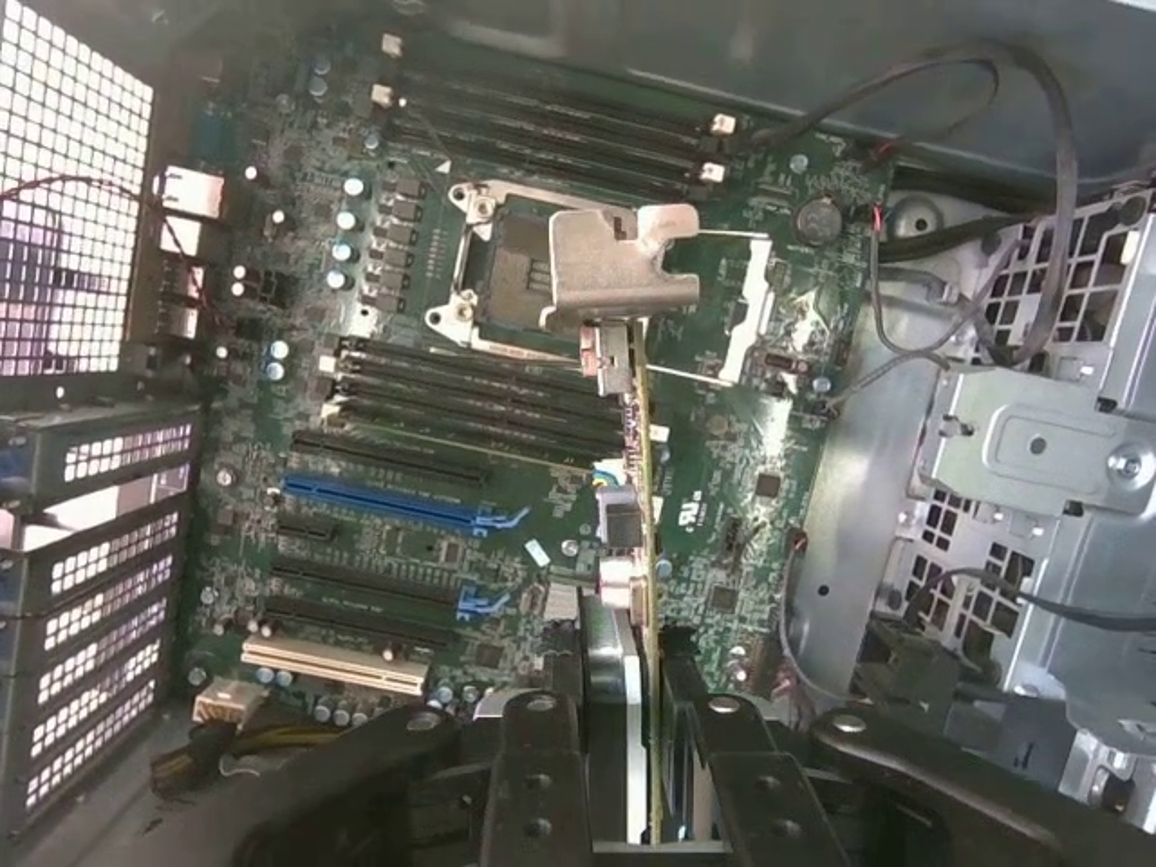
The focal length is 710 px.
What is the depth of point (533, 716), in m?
0.103
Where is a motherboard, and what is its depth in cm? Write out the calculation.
Pixel: (416, 447)
Edge pixels: (212, 340), (813, 474)
Apparent size = sqrt((813 - 212)^2 + (474 - 340)^2) = 616 px
Physical size ≈ 28.5 cm
Distance from the camera = focal length * physical size / apparent size = 710 * 28.5 / 616 = 32.8 cm
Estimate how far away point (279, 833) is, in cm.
7.8
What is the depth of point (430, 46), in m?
0.305
